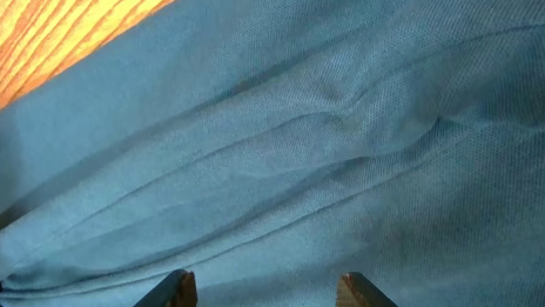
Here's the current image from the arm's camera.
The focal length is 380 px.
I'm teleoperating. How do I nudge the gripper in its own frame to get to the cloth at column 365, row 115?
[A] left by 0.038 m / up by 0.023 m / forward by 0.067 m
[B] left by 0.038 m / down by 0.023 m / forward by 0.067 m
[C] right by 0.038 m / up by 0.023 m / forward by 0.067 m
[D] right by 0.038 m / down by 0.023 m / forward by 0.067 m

C

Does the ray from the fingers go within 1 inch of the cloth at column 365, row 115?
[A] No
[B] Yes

A

